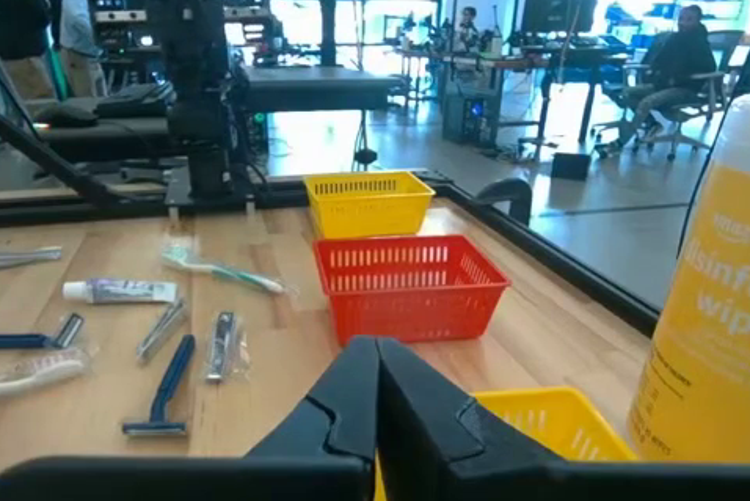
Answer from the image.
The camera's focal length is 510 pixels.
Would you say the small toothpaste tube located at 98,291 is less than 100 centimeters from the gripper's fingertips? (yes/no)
yes

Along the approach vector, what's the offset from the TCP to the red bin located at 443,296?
280 millimeters

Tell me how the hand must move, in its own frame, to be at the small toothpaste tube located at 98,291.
left by 232 millimeters / down by 133 millimeters / forward by 343 millimeters

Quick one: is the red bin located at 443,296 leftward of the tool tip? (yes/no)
no

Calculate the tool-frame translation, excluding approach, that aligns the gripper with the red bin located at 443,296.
right by 78 millimeters / down by 110 millimeters

